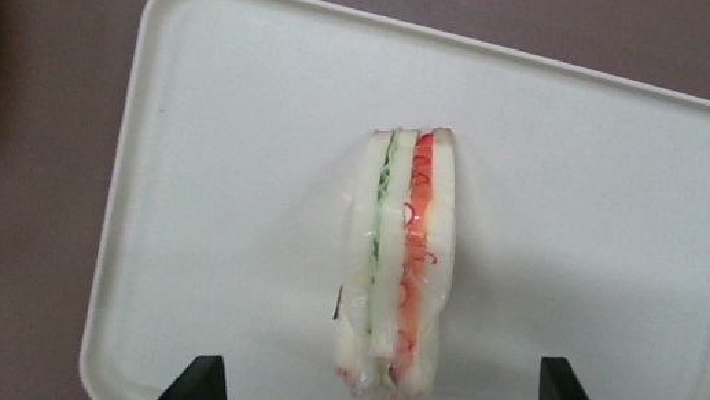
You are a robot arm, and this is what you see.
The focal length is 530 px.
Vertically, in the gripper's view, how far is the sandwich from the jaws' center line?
0.5 centimetres up
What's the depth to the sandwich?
24.1 centimetres
